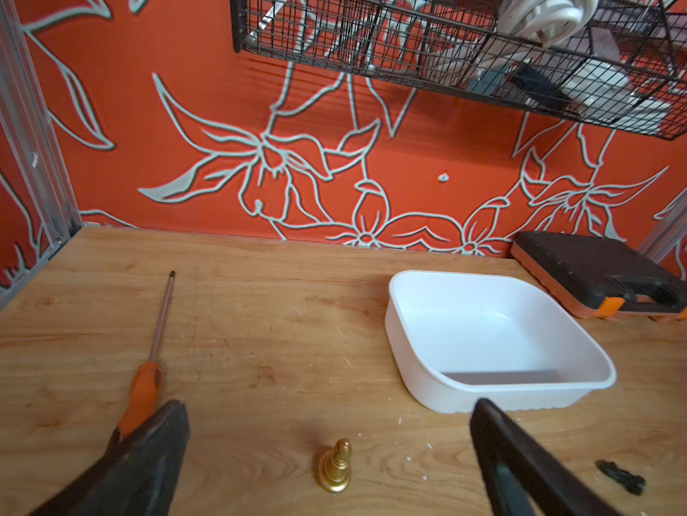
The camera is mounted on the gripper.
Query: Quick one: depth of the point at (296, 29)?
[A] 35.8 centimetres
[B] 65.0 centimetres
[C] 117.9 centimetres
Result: [A]
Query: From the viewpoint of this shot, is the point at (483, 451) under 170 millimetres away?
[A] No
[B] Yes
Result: [B]
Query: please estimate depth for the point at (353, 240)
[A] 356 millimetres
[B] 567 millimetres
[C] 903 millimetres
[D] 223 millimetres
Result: [B]
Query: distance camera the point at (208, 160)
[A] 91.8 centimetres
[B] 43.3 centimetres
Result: [B]
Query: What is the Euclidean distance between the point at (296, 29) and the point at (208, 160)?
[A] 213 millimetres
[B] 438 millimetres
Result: [A]
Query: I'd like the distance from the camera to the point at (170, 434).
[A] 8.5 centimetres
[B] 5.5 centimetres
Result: [A]
